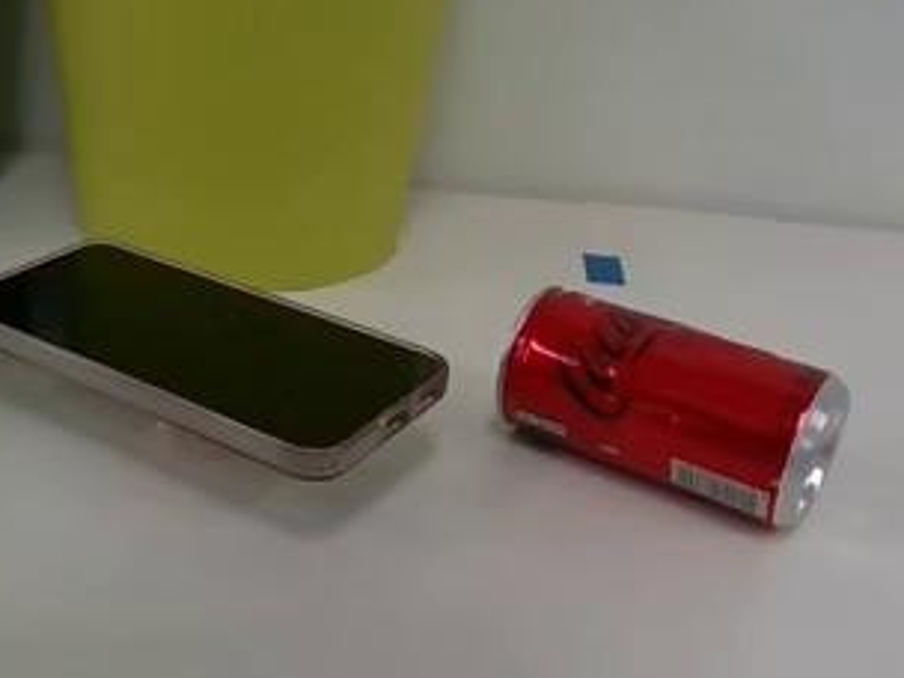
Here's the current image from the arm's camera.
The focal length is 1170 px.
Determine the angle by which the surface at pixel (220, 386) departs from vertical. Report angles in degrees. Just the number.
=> 90
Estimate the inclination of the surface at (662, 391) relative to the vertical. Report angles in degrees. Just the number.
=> 36
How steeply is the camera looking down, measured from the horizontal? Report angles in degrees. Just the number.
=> 25
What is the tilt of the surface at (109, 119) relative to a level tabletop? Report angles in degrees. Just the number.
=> 84
